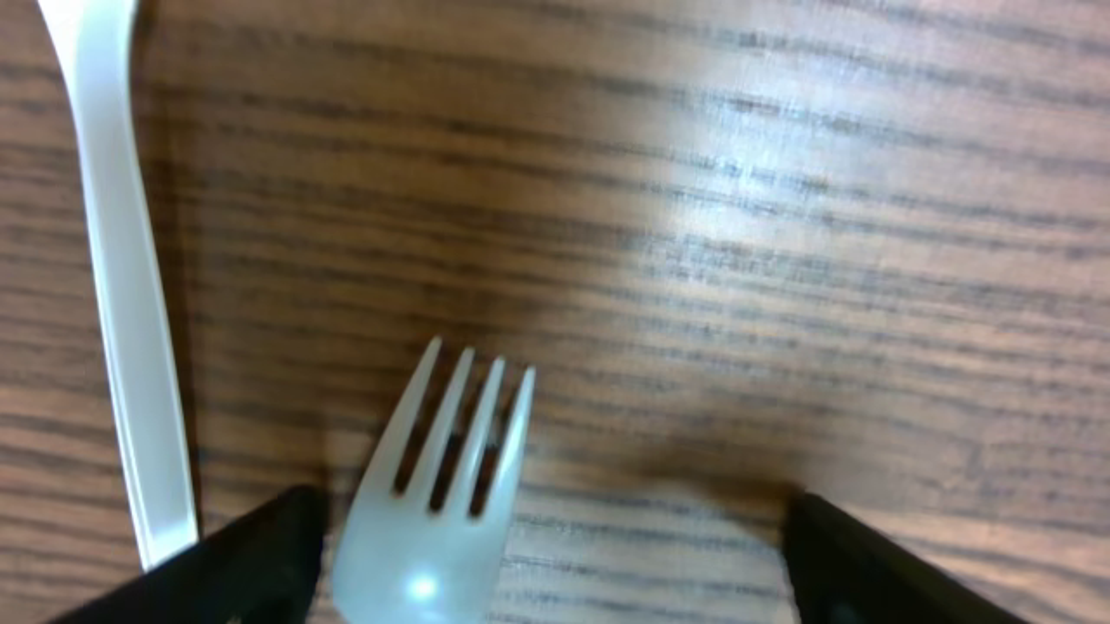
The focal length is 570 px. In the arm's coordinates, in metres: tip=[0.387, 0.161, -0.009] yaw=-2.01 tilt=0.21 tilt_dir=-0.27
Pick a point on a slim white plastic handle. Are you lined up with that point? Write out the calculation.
Slim white plastic handle: at (130, 314)
Spot straight below the gripper: (552, 503)
Gap right in the picture ≈ -0.069 m
Gap up in the picture ≈ 0.033 m
Picture right, in the arm's axes = (cos(yaw), sin(yaw)) = (cos(-2.01), sin(-2.01)) = (-0.425, -0.905)
Picture up, in the arm's axes = (-sin(yaw), cos(yaw)) = (0.905, -0.425)
Move = gap right × picture right + gap up × picture up = -0.069 × (-0.425, -0.905) + 0.033 × (0.905, -0.425) = (0.059, 0.048) m
Target = tip + move = (0.387, 0.161) + (0.059, 0.048) = (0.446, 0.209) m
Distance to move = √(0.059² + 0.048²) = 0.076 m
Lined up (within 0.02 m)? 0.076 ≥ 0.02, so no
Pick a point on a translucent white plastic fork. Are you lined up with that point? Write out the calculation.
Translucent white plastic fork: at (425, 505)
Spot straight below the gripper: (552, 503)
Gap right in the picture ≈ -0.021 m
Gap up in the picture ≈ 0.002 m
Picture right, in the arm's axes = (cos(yaw), sin(yaw)) = (cos(-2.01), sin(-2.01)) = (-0.425, -0.905)
Picture up, in the arm's axes = (-sin(yaw), cos(yaw)) = (0.905, -0.425)
Move = gap right × picture right + gap up × picture up = -0.021 × (-0.425, -0.905) + 0.002 × (0.905, -0.425) = (0.011, 0.018) m
Target = tip + move = (0.387, 0.161) + (0.011, 0.018) = (0.398, 0.179) m
Distance to move = √(0.011² + 0.018²) = 0.021 m
Lined up (within 0.02 m)? 0.021 ≥ 0.02, so no
